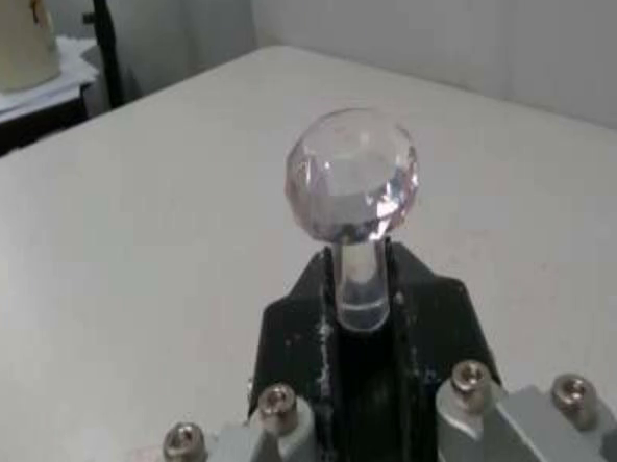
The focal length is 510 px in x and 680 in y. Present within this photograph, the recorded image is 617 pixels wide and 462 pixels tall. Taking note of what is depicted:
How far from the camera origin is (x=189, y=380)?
9.82 inches

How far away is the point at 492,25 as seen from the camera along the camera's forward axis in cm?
39.4

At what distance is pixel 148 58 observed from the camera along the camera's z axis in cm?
92.8

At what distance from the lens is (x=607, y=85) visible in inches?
13.60

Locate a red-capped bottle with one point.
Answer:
(0, 5)

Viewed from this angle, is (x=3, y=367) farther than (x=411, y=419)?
Yes

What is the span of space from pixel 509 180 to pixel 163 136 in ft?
0.972

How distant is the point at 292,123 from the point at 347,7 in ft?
0.435

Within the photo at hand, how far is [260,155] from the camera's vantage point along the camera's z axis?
0.407 meters

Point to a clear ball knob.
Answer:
(350, 176)

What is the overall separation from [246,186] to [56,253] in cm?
13.1

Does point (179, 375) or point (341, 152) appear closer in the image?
point (341, 152)

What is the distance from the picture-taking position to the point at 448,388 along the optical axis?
9.1 cm

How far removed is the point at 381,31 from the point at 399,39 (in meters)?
0.023

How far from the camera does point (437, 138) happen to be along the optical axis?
14.86 inches

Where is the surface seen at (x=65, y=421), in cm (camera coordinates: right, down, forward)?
(-11.3, 6.7, 24.3)

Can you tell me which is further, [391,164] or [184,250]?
[184,250]

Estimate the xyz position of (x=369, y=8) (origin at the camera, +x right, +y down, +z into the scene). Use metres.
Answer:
(0.060, -0.164, 0.487)

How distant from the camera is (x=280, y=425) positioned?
0.296 ft
